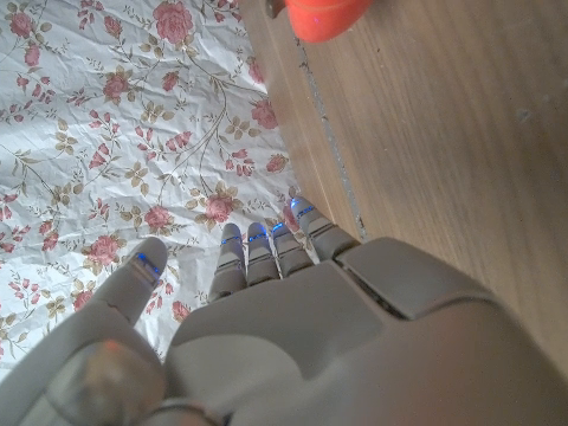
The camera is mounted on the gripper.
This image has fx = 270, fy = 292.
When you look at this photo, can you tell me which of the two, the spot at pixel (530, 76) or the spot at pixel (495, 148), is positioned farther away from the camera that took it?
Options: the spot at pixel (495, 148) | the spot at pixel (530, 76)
the spot at pixel (495, 148)
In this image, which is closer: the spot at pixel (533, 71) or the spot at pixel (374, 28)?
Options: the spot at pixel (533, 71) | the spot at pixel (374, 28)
the spot at pixel (533, 71)
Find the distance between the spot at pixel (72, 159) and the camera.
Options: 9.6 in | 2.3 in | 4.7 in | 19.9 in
19.9 in
